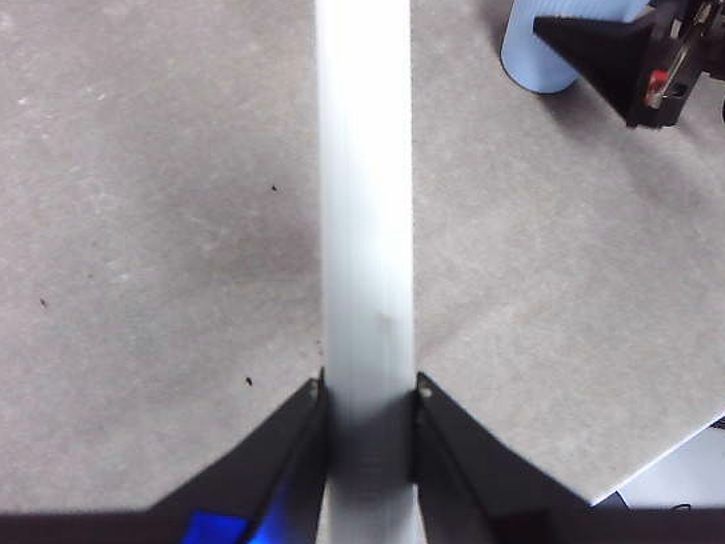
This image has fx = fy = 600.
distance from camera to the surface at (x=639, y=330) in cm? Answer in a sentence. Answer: It's about 37.0 cm away.
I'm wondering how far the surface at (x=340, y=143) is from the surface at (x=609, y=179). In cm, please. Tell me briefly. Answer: About 33.8 cm, straight-line.
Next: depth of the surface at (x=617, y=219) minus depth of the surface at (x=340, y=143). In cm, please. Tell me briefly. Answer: 28.1 cm behind.
